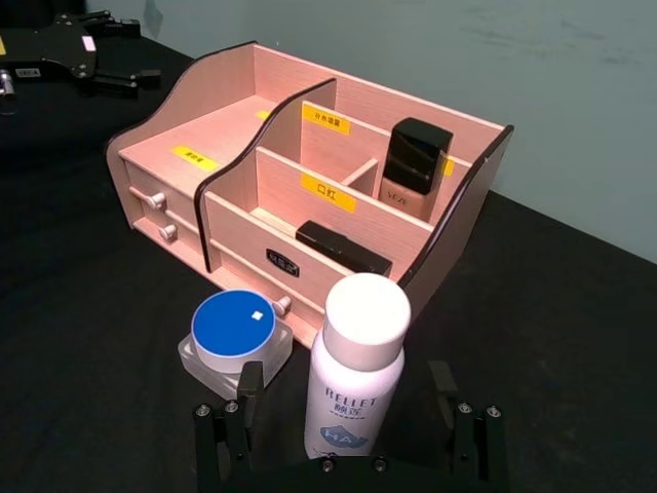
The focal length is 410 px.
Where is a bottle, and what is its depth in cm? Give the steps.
Position in the image: (354, 361)
Edge pixels: (312, 361), (400, 374)
Span in the image = √((400 - 312)² + (374 - 361)²) = 89 px
Actual span ≈ 3.9 cm
Depth = focal length × actual span / span in the image = 410 × 3.9 / 89 = 18.0 cm
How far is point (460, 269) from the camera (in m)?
0.387
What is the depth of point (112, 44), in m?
0.780
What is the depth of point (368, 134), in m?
0.326
